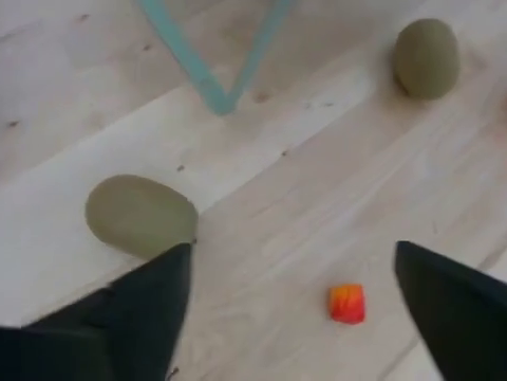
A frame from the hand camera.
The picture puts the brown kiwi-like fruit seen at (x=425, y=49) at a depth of 29.5 cm.
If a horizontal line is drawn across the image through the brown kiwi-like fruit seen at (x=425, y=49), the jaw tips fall below it.
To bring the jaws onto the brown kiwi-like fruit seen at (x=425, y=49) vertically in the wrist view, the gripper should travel 7.3 cm up.
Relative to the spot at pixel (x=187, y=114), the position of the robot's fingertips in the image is lower.
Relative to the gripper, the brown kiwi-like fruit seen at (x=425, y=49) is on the right.
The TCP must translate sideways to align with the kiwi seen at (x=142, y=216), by 8.0 cm to the left.
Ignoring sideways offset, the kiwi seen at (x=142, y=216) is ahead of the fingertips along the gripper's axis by 8.8 cm.
